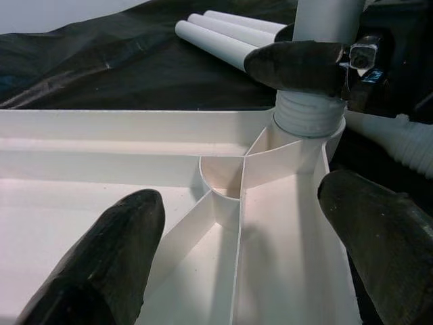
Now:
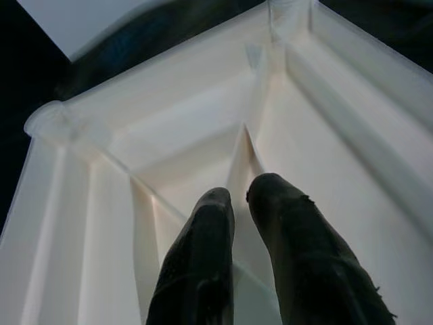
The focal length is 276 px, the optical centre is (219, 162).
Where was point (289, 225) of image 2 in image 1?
on the gripper
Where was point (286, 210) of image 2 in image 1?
on the gripper
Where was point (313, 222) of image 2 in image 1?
on the gripper
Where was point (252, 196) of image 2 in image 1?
on the gripper
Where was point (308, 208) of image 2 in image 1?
on the gripper
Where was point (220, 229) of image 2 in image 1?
on the gripper
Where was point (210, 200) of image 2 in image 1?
on the gripper
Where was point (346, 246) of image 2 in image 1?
on the gripper
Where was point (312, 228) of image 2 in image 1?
on the gripper
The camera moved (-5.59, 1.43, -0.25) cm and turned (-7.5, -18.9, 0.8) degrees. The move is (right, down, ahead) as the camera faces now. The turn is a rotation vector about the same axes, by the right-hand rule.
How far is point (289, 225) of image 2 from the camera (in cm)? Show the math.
Match in image 1: it moves with the camera, so can't triangulate
Depth by eye: about 6.9 cm
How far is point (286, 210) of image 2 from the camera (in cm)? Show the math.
Match in image 1: it moves with the camera, so can't triangulate
Depth by eye: about 7.4 cm
